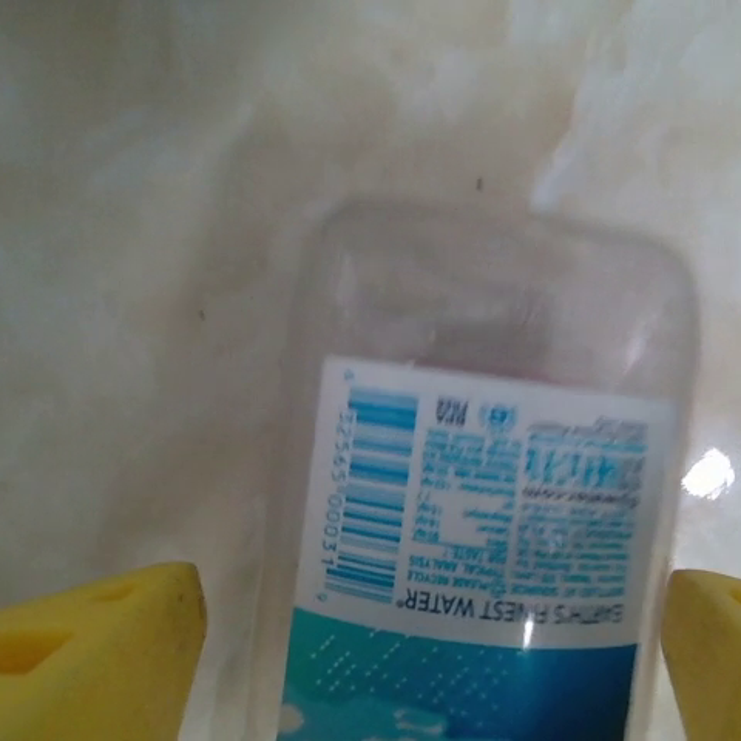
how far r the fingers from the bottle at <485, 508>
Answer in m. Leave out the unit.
0.037
